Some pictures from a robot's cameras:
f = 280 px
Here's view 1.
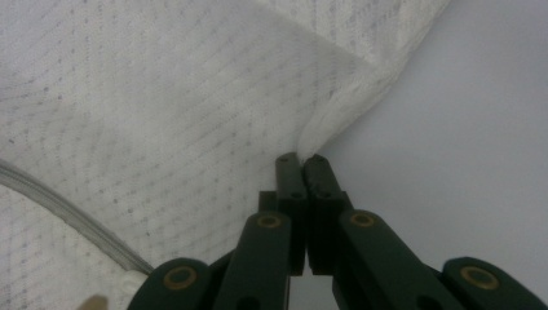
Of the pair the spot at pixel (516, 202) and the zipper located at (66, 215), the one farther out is the zipper located at (66, 215).
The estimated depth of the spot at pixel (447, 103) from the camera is 4.9 inches.
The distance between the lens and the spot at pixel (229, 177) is 5.0 inches.
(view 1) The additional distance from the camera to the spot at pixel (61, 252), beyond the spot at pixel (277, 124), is 1.1 inches.
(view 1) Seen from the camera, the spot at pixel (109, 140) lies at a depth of 5.6 inches.
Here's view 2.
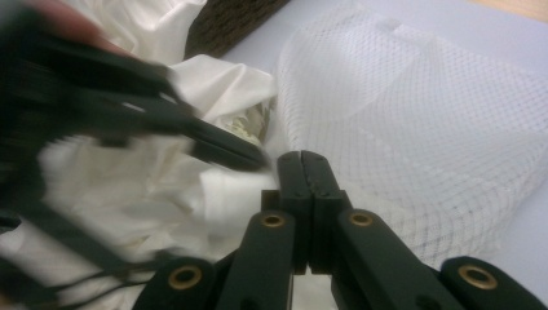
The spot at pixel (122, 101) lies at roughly 4.2 inches from the camera.
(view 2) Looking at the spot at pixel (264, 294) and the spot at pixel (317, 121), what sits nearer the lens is the spot at pixel (264, 294).
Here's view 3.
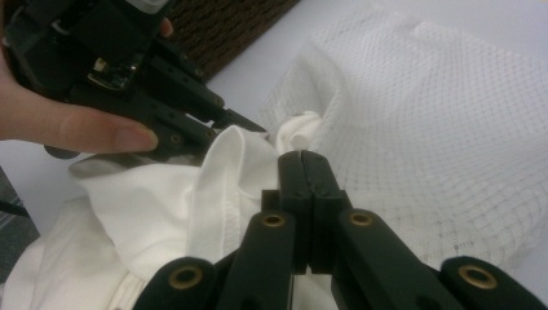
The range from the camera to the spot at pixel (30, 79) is 4.6 inches.
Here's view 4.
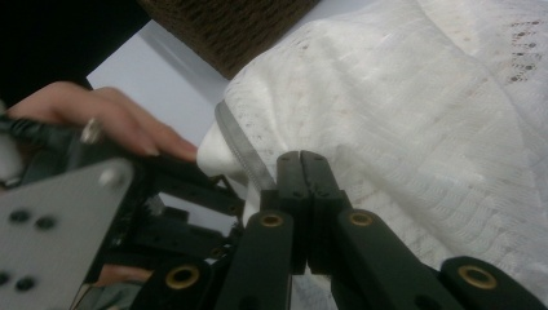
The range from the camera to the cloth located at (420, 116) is 5.1 inches.
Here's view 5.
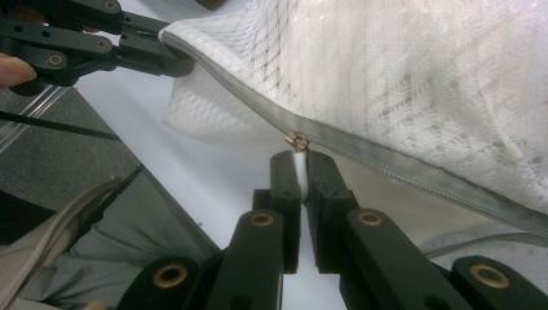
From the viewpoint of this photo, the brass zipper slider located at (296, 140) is 4.3 inches away.
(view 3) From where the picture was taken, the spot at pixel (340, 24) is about 12.8 inches away.
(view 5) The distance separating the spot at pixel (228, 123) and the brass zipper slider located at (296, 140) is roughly 2.5 inches.
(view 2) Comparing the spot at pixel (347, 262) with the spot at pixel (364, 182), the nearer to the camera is the spot at pixel (347, 262).
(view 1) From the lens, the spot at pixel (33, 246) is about 5.8 inches away.
